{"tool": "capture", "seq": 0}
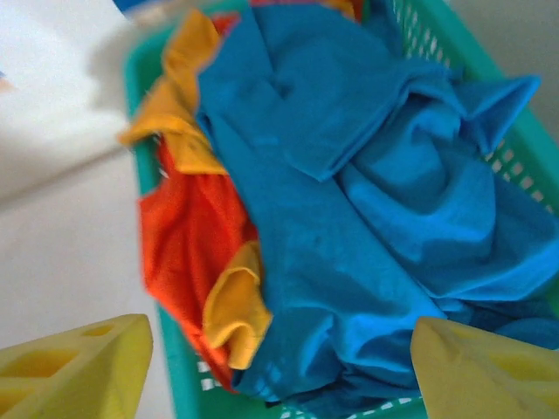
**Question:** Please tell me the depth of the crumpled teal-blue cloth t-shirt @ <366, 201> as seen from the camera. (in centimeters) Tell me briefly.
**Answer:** About 17.7 centimeters from the camera.

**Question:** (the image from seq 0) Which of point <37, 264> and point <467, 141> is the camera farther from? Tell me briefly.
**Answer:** Point <37, 264> is deeper.

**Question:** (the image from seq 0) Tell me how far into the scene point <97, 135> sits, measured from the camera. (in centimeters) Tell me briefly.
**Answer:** 39.2 centimeters or so.

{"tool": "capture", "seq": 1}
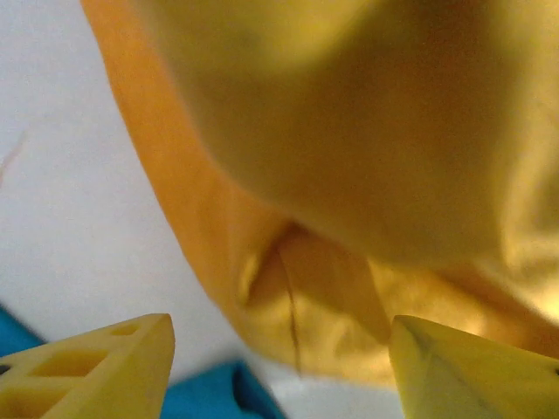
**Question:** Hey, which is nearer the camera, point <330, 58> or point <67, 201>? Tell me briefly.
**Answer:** It's point <330, 58>.

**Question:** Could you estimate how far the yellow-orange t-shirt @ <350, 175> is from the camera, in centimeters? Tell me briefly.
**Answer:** Estimated at 10.5 centimeters.

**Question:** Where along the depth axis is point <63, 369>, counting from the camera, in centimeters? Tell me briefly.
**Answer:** About 7.0 centimeters.

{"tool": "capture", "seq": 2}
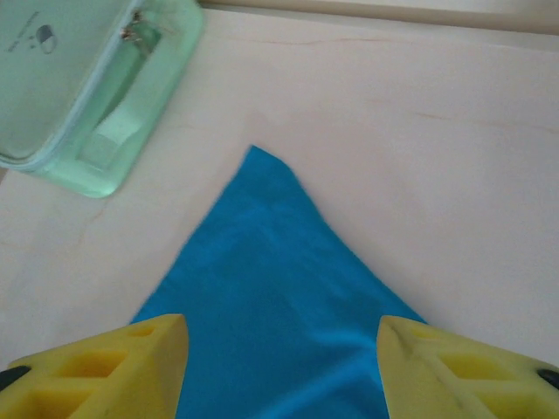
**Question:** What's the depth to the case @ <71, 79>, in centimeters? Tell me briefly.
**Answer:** Approximately 30.9 centimeters.

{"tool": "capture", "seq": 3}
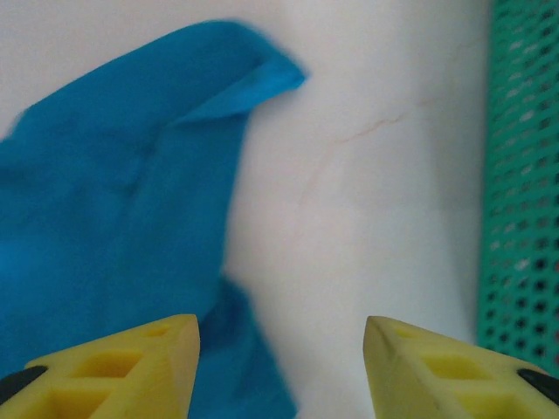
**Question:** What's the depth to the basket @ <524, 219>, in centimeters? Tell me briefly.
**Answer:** Roughly 18.5 centimeters.

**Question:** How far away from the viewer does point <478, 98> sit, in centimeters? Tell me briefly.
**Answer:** It's about 24.6 centimeters away.

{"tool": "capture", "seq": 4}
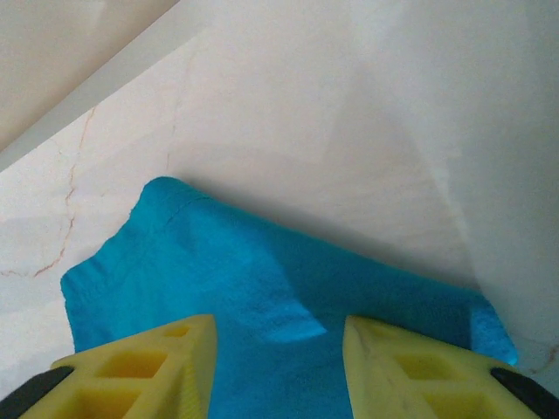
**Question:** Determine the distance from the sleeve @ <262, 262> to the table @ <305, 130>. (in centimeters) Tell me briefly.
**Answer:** The distance is about 4.1 centimeters.

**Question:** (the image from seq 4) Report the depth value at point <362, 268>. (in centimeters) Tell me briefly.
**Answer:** About 8.9 centimeters.

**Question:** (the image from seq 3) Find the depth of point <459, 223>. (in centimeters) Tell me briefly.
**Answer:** Close to 23.3 centimeters.

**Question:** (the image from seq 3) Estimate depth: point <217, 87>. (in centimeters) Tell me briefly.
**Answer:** Its depth is about 21.1 centimeters.

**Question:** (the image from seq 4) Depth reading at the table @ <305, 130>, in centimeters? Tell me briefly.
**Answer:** That's 10.0 centimeters.

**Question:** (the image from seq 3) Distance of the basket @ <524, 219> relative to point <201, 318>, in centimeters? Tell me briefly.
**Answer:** Roughly 18.6 centimeters in a straight line.

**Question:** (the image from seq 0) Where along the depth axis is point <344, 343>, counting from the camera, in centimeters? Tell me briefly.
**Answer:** It's roughly 18.1 centimeters from the lens.

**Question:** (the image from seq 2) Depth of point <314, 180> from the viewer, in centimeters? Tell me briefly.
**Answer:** 29.2 centimeters from the camera.

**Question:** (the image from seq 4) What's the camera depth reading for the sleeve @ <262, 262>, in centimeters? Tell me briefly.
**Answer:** Roughly 10.4 centimeters from the viewpoint.

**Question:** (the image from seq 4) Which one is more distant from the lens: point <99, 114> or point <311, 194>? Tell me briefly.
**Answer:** The farther one is point <99, 114>.

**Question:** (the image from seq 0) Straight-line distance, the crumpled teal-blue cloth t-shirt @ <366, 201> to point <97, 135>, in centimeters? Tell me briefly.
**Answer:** approx 34.2 centimeters

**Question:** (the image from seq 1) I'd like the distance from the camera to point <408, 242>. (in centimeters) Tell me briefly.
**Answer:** Estimated at 10.5 centimeters.

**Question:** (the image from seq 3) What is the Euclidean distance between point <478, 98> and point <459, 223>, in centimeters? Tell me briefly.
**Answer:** Somewhere around 9.4 centimeters.

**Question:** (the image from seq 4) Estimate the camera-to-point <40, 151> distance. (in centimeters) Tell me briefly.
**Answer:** The depth is 18.7 centimeters.

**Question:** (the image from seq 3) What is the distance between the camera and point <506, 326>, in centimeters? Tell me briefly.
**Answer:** That's 19.0 centimeters.

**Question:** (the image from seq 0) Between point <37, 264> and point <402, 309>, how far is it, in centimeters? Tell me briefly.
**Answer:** ~39.0 centimeters

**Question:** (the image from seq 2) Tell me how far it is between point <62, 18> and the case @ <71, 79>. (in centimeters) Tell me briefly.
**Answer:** Best guess: 8.7 centimeters.

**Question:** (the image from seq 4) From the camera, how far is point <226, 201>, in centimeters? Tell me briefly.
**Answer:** It's roughly 11.7 centimeters from the lens.

